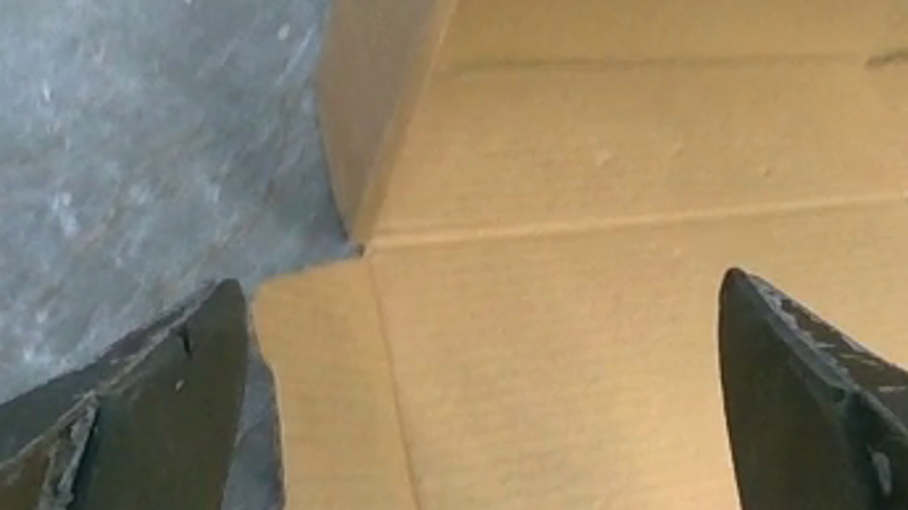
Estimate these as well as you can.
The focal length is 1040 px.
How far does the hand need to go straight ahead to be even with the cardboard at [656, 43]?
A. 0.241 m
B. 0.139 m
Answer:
B
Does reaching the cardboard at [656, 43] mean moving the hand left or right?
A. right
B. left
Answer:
A
